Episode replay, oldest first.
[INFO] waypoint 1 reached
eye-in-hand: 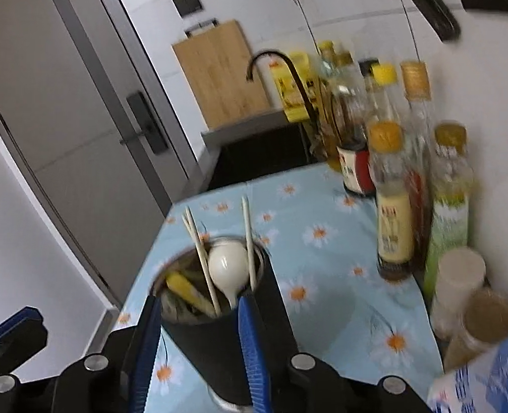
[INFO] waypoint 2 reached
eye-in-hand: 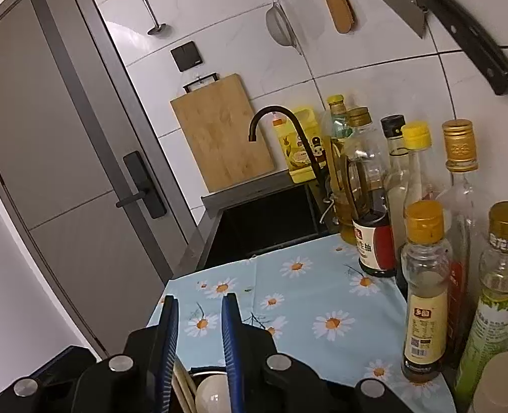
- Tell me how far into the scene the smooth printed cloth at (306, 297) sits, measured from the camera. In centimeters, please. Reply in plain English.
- In this image, the depth of the smooth printed cloth at (306, 297) is roughly 49.0 centimetres.
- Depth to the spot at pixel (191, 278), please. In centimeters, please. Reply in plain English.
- From where the picture was taken, the spot at pixel (191, 278) is about 68.8 centimetres away.
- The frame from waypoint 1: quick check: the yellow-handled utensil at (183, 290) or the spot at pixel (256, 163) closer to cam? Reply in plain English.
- Comparing how far the yellow-handled utensil at (183, 290) and the spot at pixel (256, 163) are from the camera, the nearer is the yellow-handled utensil at (183, 290).
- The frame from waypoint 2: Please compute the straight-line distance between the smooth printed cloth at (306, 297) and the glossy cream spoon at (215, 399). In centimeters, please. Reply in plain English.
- The straight-line distance between the smooth printed cloth at (306, 297) and the glossy cream spoon at (215, 399) is 32.8 centimetres.
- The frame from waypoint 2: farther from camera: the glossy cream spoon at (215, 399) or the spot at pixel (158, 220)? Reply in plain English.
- Comparing the spot at pixel (158, 220) and the glossy cream spoon at (215, 399), the more distant object is the spot at pixel (158, 220).
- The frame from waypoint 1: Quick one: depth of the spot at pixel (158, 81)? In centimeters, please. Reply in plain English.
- The range from the camera to the spot at pixel (158, 81) is 109.2 centimetres.
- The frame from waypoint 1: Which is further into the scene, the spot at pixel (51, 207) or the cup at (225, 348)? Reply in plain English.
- Of the spot at pixel (51, 207) and the cup at (225, 348), the one farther from the camera is the spot at pixel (51, 207).
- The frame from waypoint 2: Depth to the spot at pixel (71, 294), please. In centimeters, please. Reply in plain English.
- As far as I can tell, the spot at pixel (71, 294) is 138.2 centimetres from the camera.
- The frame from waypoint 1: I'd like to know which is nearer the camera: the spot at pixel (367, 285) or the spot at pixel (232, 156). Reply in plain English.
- Between the spot at pixel (367, 285) and the spot at pixel (232, 156), the one closer to the camera is the spot at pixel (367, 285).
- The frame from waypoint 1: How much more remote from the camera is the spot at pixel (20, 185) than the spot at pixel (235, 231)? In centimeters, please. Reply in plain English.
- The camera's distance to the spot at pixel (20, 185) is greater than its distance to the spot at pixel (235, 231) by 72.8 centimetres.
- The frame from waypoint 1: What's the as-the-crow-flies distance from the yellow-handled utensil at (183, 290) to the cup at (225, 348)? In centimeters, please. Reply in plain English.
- Measured point to point, the yellow-handled utensil at (183, 290) and the cup at (225, 348) are 7.6 centimetres apart.
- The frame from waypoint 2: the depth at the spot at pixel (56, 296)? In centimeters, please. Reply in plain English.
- The camera is separated from the spot at pixel (56, 296) by 136.9 centimetres.
